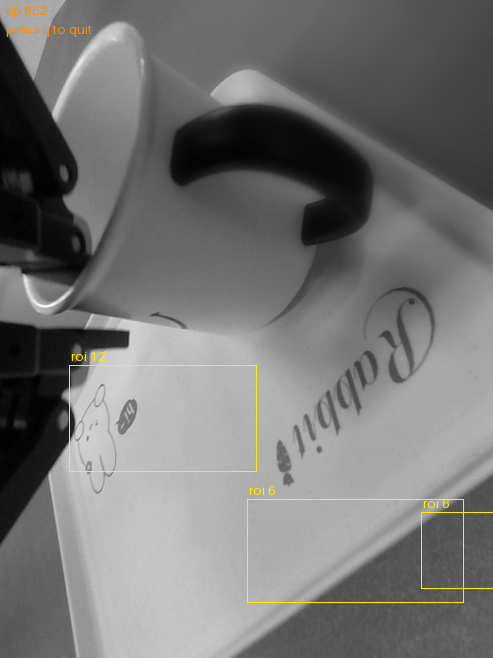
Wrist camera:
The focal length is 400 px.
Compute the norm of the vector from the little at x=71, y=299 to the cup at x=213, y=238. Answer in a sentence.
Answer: A straight line from the little at x=71, y=299 to the cup at x=213, y=238 would be 0.046m long.
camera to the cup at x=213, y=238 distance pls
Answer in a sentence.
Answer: The z-distance from the camera to the cup at x=213, y=238 is 0.122m.
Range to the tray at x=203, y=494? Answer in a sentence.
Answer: From the lens, the tray at x=203, y=494 is about 0.190m away.
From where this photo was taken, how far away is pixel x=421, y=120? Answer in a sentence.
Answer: The image puts pixel x=421, y=120 at a depth of 0.140m.
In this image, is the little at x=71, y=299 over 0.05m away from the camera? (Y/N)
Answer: Y.
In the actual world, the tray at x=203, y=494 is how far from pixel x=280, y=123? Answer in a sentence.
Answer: A straight line from the tray at x=203, y=494 to pixel x=280, y=123 would be 0.162m long.
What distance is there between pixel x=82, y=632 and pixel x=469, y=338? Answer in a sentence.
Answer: Measured in 3D, the distance from pixel x=82, y=632 to pixel x=469, y=338 is 0.275m.
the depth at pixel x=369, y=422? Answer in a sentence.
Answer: The z-distance from the camera to pixel x=369, y=422 is 0.135m.
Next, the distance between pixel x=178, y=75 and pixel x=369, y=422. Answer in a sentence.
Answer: Measured in 3D, the distance from pixel x=178, y=75 to pixel x=369, y=422 is 0.123m.
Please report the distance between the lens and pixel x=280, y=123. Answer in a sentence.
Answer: From the viewpoint of this photo, pixel x=280, y=123 is 0.090m away.
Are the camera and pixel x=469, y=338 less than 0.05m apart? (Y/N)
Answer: N.
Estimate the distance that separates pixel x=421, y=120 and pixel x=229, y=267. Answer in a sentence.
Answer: Measured in 3D, the distance from pixel x=421, y=120 to pixel x=229, y=267 is 0.087m.
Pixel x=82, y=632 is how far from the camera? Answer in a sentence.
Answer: Along the camera's viewing axis, pixel x=82, y=632 is 0.241m out.
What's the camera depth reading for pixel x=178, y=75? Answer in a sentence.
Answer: The z-distance from the camera to pixel x=178, y=75 is 0.114m.
